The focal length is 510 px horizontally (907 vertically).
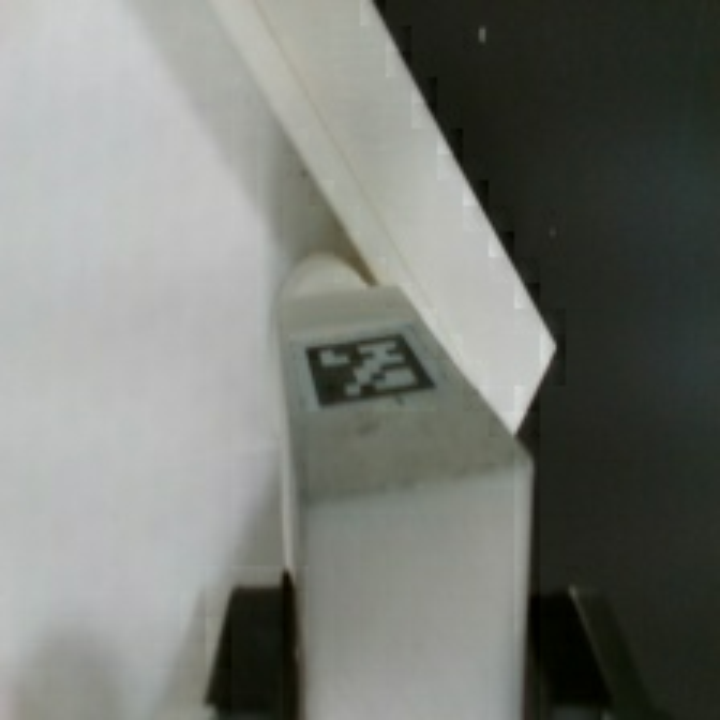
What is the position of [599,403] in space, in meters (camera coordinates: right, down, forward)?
(0.083, 0.010, 0.181)

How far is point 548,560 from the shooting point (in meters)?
0.184

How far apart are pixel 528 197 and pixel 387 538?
0.404 ft

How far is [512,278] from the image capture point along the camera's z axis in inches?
5.54

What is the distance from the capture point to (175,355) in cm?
15.2

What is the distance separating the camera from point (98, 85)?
140 millimetres

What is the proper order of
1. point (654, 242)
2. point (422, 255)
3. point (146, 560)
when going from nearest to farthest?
point (422, 255) → point (146, 560) → point (654, 242)

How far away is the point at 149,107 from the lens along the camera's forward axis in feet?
0.470

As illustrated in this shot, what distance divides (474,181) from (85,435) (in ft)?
0.416

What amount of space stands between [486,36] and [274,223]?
7.5cm

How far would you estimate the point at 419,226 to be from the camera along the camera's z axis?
0.441 feet

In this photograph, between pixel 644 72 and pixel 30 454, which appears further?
pixel 644 72

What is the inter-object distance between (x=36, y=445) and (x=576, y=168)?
17.5 centimetres

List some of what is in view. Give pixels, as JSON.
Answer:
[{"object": "leg", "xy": [387, 483]}, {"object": "black-and-white marker tag", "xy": [364, 364]}]

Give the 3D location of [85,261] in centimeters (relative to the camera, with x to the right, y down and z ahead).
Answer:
(-8.0, -1.5, 14.5)

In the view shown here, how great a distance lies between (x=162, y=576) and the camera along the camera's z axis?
15.8cm

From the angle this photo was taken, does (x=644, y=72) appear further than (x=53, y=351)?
Yes

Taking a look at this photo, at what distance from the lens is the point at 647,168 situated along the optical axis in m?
0.176
